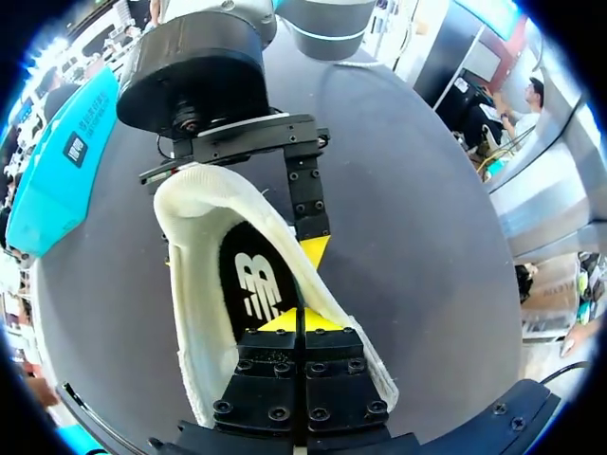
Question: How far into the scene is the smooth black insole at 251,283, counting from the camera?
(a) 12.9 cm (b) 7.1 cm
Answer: (a) 12.9 cm

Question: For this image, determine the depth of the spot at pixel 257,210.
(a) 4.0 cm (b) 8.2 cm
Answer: (b) 8.2 cm

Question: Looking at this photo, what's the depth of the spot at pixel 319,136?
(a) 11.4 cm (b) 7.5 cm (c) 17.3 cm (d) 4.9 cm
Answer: (a) 11.4 cm

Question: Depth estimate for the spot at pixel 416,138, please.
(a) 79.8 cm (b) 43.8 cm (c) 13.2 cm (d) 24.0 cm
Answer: (d) 24.0 cm

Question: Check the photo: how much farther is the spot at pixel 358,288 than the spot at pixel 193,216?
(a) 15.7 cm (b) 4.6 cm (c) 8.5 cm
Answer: (c) 8.5 cm

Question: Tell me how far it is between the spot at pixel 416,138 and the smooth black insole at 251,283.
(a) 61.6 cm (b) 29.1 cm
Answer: (b) 29.1 cm

